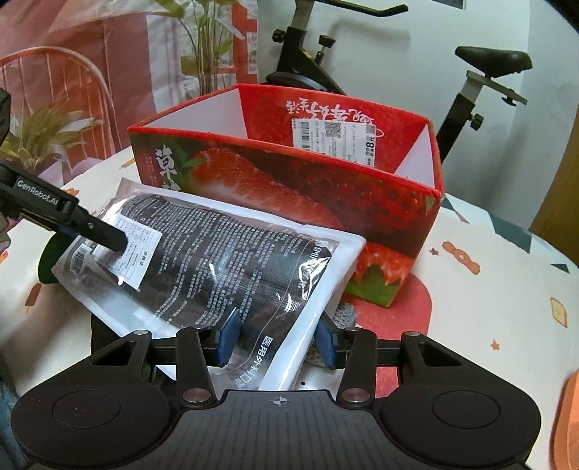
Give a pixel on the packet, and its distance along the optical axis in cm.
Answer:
(216,260), 17.5 cm

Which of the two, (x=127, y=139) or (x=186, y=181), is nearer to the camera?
(x=186, y=181)

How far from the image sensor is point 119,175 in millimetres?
415

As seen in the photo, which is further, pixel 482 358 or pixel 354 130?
pixel 354 130

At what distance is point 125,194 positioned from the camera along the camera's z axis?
241 millimetres

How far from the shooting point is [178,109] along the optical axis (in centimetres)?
28.9

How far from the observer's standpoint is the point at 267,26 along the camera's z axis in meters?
0.855

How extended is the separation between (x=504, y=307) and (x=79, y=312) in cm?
46.4

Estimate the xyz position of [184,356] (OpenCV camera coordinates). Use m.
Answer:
(-0.031, 0.034, 0.080)

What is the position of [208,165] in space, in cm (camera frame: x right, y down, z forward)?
(-6.0, -7.4, 21.8)

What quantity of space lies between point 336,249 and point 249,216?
6.9cm

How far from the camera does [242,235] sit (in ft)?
0.596

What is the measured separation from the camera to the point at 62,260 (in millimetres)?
208

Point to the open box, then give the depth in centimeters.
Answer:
(289, 180), 19.2 centimeters

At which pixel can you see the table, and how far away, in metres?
(488, 307), 0.224 metres

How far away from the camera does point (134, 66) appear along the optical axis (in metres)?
0.411

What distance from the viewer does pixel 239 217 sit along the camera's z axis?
19.4 cm

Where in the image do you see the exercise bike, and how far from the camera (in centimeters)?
(466, 90), 51.6 centimeters

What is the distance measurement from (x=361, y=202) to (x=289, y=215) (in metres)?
0.061

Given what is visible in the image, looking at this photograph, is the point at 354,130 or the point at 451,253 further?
the point at 354,130

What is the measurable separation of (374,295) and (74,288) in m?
0.276
